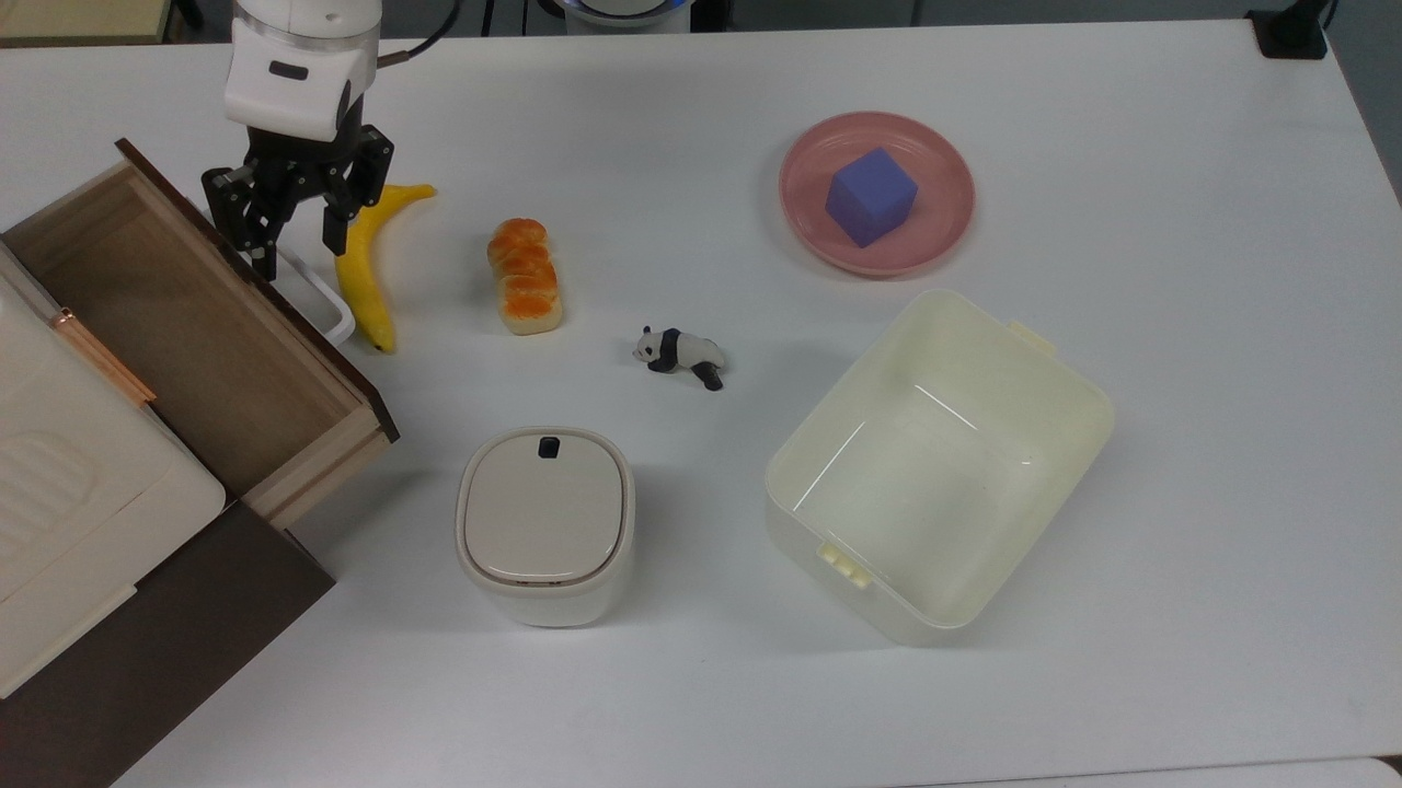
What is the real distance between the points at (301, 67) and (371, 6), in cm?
5.9
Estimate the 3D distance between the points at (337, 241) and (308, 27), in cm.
22.9
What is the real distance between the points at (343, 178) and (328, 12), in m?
0.162
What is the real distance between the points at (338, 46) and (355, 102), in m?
0.058
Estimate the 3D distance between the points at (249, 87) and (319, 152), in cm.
9.0
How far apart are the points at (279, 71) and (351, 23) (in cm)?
5.2
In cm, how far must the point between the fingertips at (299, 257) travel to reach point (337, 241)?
3.2
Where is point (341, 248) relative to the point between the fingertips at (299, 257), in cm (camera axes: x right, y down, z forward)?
2.8, -0.9, 1.3
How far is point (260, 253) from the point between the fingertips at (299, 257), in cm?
4.8
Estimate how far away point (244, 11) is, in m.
0.584
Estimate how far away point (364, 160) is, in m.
0.744
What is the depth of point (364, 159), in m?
0.744
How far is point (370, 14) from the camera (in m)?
0.606
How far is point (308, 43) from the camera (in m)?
0.589
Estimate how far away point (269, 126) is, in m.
0.582
